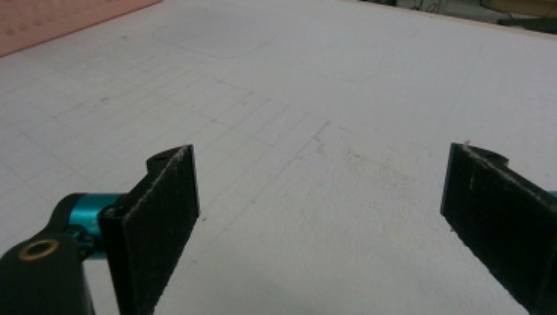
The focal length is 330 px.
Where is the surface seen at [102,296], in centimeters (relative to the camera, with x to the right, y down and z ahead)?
(-8.5, 6.7, 16.1)

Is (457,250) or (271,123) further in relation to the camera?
(271,123)

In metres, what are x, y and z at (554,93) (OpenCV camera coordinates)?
(0.235, -0.055, 0.272)

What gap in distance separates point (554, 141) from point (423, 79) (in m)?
0.111

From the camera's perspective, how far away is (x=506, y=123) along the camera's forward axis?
0.803 ft

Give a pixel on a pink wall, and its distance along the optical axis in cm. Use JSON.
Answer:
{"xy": [56, 8], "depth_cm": 39.0}

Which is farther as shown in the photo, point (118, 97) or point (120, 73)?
point (120, 73)

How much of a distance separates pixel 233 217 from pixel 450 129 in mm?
171

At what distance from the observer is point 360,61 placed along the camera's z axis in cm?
32.6

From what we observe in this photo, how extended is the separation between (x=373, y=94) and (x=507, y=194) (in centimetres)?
21.9

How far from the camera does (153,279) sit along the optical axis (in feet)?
0.243

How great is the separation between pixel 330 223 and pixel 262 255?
0.042m

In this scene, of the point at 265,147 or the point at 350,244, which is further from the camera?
the point at 265,147

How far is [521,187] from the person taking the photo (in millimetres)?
68

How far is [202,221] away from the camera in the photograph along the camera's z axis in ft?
0.623

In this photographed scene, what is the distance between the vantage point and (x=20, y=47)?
14.87 inches

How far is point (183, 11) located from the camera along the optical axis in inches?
18.02

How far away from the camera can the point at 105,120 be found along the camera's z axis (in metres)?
0.270
